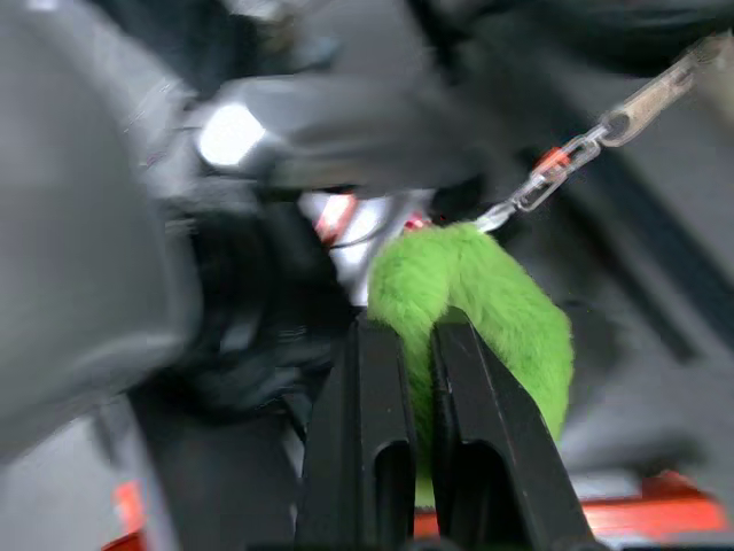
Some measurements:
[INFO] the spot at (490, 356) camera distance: 3.0 inches
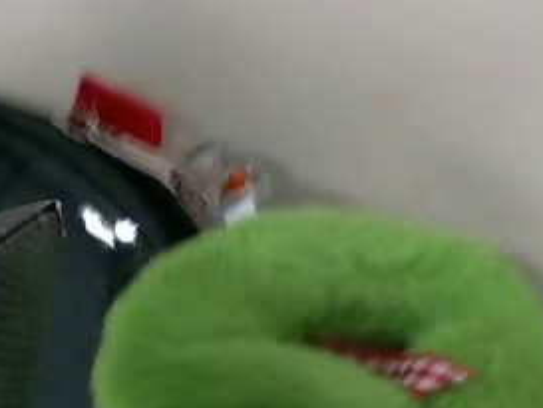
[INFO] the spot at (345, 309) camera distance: 5.6 inches
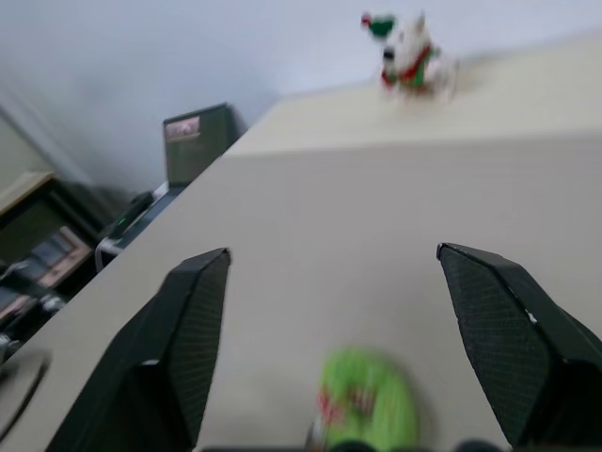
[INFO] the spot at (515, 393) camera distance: 2.8 inches
